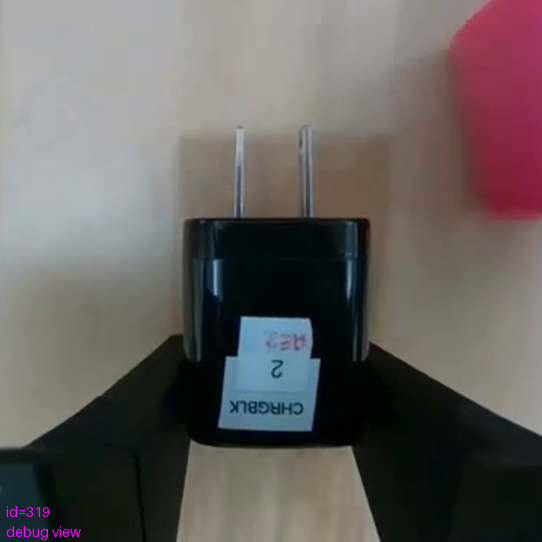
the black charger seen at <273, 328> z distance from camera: 8.3 cm
